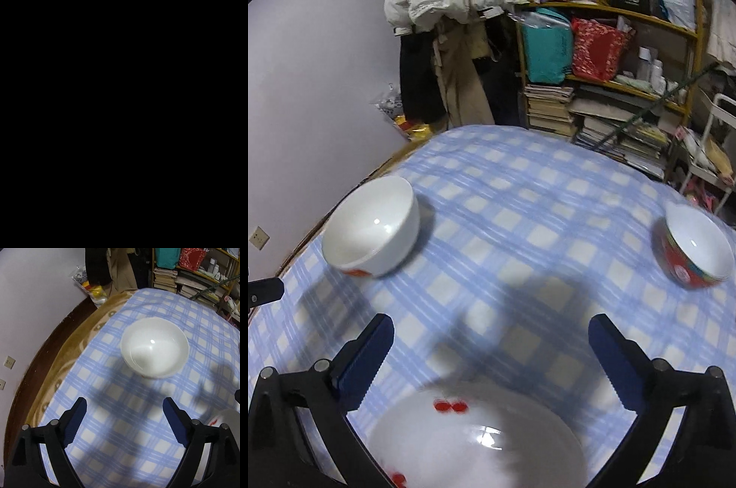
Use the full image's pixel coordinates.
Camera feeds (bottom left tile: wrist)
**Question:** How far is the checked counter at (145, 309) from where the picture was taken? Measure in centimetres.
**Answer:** That's 33.1cm.

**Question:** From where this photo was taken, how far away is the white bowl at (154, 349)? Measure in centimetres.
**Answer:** It's about 26.4cm away.

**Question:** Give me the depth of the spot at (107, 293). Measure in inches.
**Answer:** It's 33.9in away.

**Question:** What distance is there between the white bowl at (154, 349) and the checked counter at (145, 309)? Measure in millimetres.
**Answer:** Estimated: 163mm.

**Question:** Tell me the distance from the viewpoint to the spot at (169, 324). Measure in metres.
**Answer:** The spot at (169, 324) sits about 0.219m away.

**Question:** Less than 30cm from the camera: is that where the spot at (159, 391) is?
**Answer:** yes

